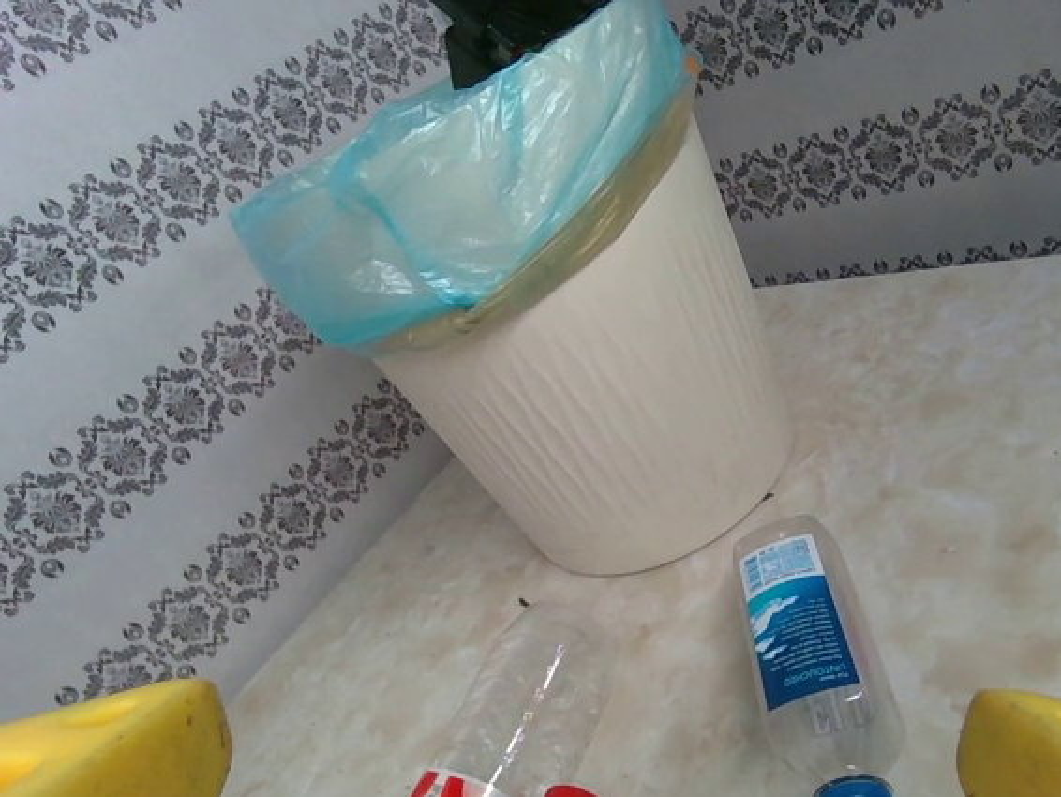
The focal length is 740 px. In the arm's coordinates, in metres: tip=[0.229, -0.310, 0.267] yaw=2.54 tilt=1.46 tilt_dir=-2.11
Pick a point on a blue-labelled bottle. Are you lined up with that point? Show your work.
Blue-labelled bottle: pixel (808, 646)
Spot straight below the gripper: below the picture
Offset right in the picture ~ 0.011 m
Offset up in the picture ~ 0.163 m
Picture right, in the arm's axes = (cos(yaw), sin(yaw)) = (cos(2.54), sin(2.54)) = (-0.824, 0.566)
Picture up, in the arm's axes = (-sin(yaw), cos(yaw)) = (-0.566, -0.824)
Move = offset right * picture right + offset up * picture up = 0.011 * (-0.824, 0.566) + 0.163 * (-0.566, -0.824) = (-0.101, -0.128) m
Target = tip + move = (0.229, -0.310) + (-0.101, -0.128) = (0.128, -0.438) m
Distance to move = sqrt((-0.101)**2 + (-0.128)**2) = 0.163 m
Lined up (within 0.02 m)? 0.163 >= 0.02, so no
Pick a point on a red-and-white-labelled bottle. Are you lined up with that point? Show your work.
Red-and-white-labelled bottle: pixel (471, 786)
Spot straight below the gripper: below the picture
Offset right in the picture ~ -0.158 m
Offset up in the picture ~ 0.143 m
Picture right, in the arm's axes = (cos(yaw), sin(yaw)) = (cos(2.54), sin(2.54)) = (-0.824, 0.566)
Picture up, in the arm's axes = (-sin(yaw), cos(yaw)) = (-0.566, -0.824)
Move = offset right * picture right + offset up * picture up = -0.158 * (-0.824, 0.566) + 0.143 * (-0.566, -0.824) = (0.049, -0.207) m
Target = tip + move = (0.229, -0.310) + (0.049, -0.207) = (0.278, -0.517) m
Distance to move = sqrt(0.049**2 + (-0.207)**2) = 0.213 m
Lined up (within 0.02 m)? 0.213 >= 0.02, so no
